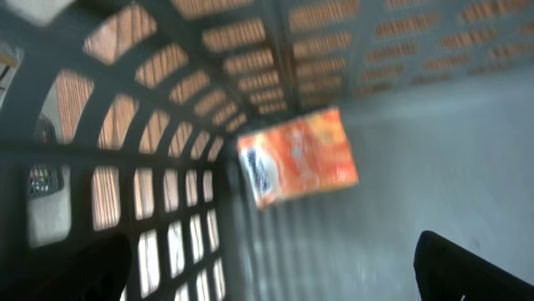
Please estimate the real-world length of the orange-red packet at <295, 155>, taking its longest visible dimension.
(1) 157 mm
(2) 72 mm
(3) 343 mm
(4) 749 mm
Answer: 2
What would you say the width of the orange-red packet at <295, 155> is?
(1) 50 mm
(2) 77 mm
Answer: 1
